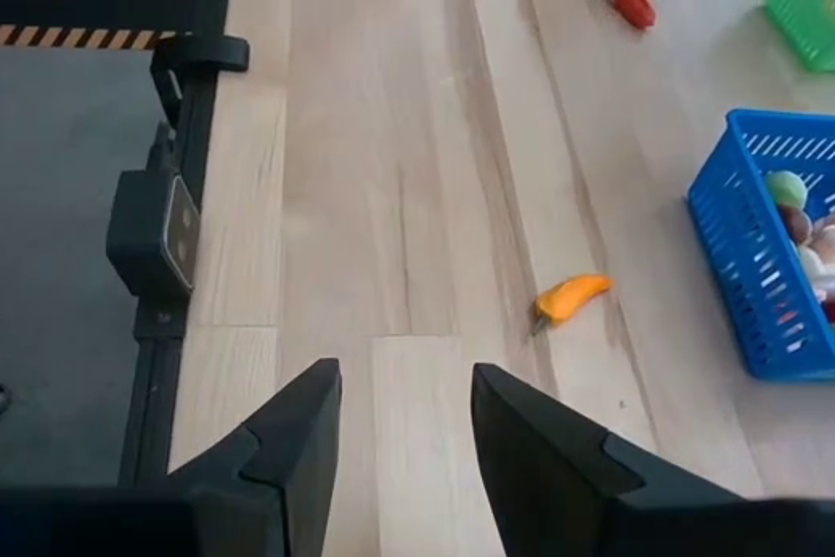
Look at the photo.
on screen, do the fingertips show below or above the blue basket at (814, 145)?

below

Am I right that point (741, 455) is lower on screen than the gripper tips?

yes

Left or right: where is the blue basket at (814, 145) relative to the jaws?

right

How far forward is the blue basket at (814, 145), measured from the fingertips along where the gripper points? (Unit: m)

0.219 metres

